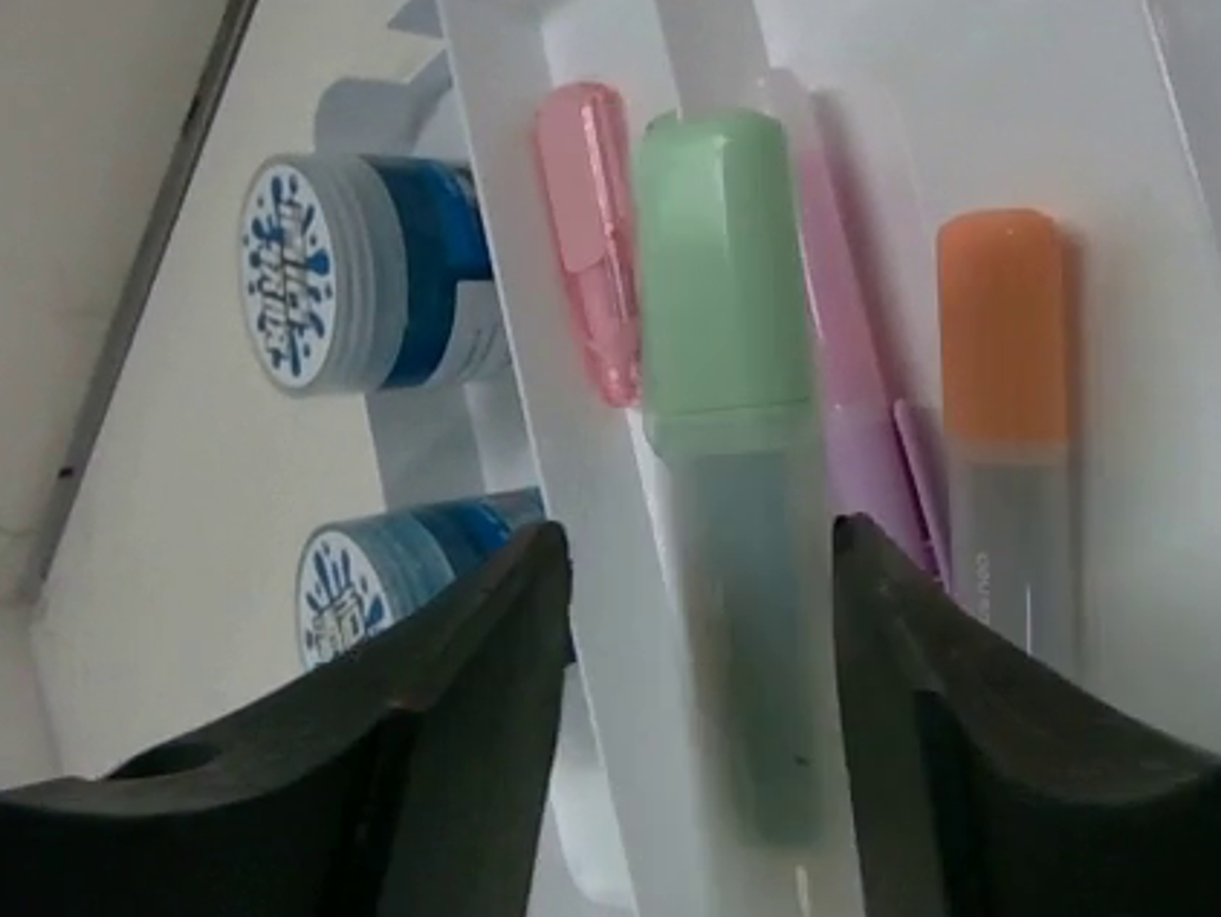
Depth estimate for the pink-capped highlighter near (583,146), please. 29.4 cm
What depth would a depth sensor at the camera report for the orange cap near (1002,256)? 20.4 cm
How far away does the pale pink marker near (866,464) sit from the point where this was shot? 22.8 cm
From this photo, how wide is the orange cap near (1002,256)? 2.3 cm
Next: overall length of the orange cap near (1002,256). 4.2 cm
